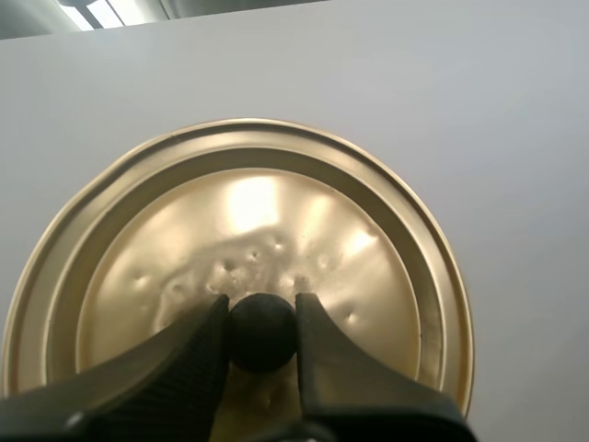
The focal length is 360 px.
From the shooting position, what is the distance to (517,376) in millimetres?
423

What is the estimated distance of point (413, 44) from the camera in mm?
423

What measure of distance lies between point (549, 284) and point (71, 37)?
24.78 inches

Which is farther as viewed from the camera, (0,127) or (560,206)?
(560,206)

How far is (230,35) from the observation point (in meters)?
0.410

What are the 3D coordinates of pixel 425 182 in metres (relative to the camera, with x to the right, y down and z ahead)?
(0.144, -0.043, 0.414)

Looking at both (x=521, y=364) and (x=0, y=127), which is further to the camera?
(x=521, y=364)

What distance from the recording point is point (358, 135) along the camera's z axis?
411 millimetres

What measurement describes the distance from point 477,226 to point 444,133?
116 mm

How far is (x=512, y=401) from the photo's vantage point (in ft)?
1.390

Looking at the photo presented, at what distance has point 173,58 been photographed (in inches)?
15.95

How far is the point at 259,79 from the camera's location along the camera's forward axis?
0.408m

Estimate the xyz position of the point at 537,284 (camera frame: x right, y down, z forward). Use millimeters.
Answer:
(281, 77, 422)

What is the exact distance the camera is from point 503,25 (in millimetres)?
431

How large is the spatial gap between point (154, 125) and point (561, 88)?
48.5cm

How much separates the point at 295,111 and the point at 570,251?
0.366 metres
